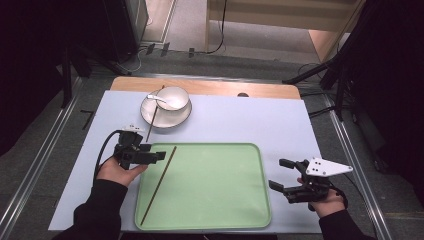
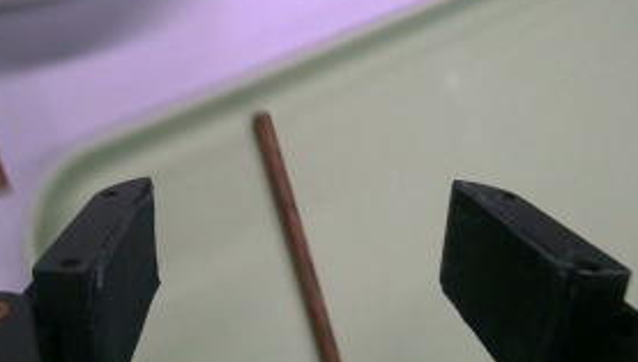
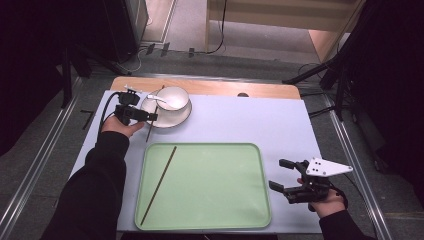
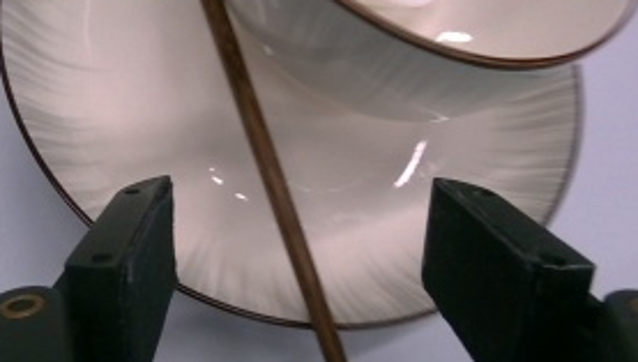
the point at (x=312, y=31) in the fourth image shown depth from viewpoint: 11.5cm
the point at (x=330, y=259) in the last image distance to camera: 15.3cm
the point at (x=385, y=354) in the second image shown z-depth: 17.3cm
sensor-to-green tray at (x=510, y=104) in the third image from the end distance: 24.5cm
